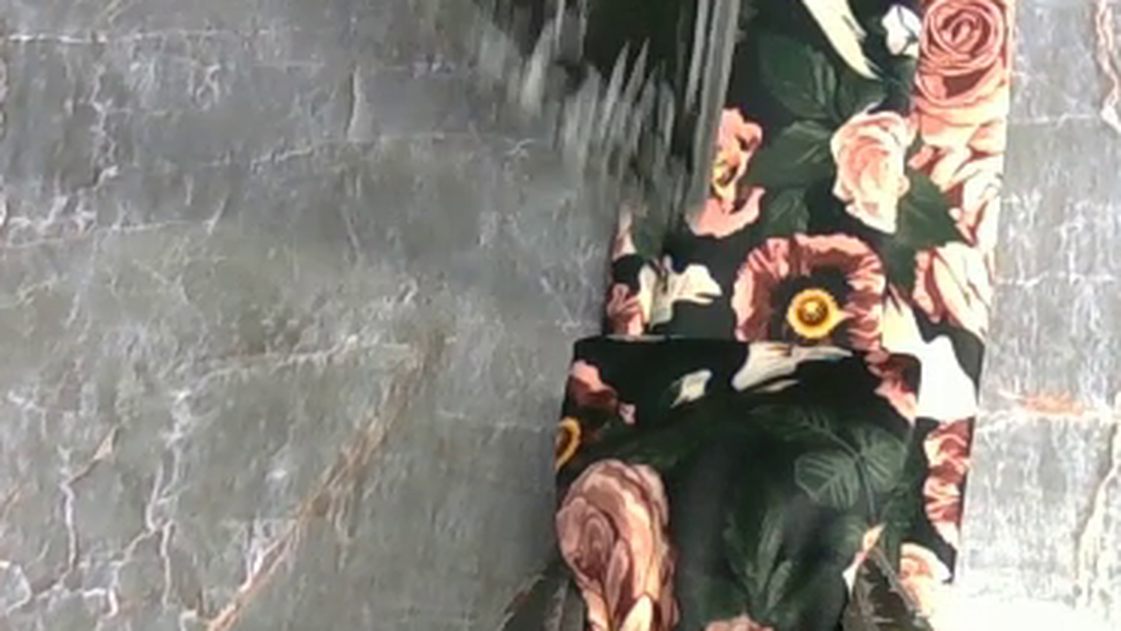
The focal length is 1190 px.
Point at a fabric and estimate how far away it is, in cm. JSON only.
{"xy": [772, 393], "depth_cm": 13.2}
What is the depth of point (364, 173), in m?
0.171
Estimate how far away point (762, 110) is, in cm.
16.6
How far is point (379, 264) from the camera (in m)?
0.167
